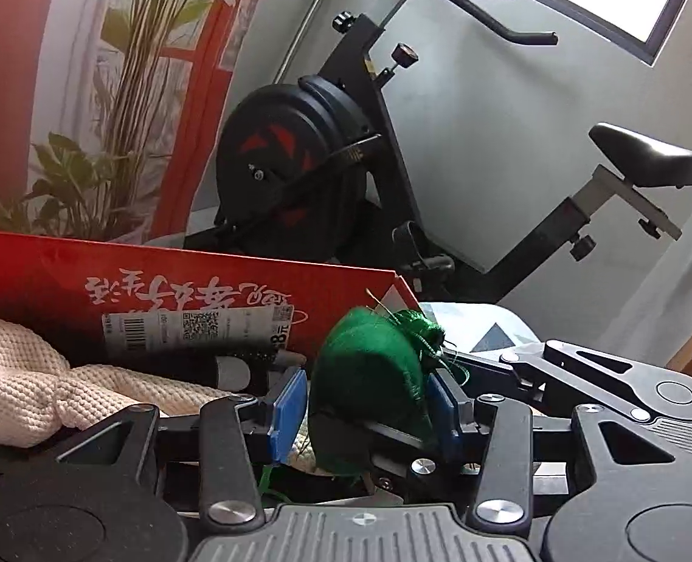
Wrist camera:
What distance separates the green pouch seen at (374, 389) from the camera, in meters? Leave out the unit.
0.147
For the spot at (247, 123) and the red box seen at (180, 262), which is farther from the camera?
spot at (247, 123)
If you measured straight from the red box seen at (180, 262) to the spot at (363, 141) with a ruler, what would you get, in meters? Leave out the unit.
0.761
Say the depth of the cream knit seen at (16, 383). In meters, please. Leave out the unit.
0.193
